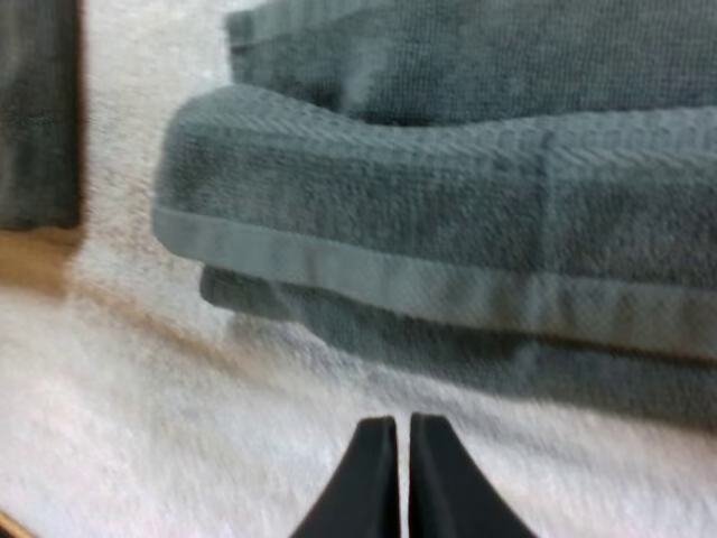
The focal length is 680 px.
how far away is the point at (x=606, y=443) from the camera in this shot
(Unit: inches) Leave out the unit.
7.9

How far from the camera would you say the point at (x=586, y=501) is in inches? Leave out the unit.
8.1

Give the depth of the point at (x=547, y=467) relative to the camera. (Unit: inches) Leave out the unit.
8.3

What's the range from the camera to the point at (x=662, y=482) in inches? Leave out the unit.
7.6

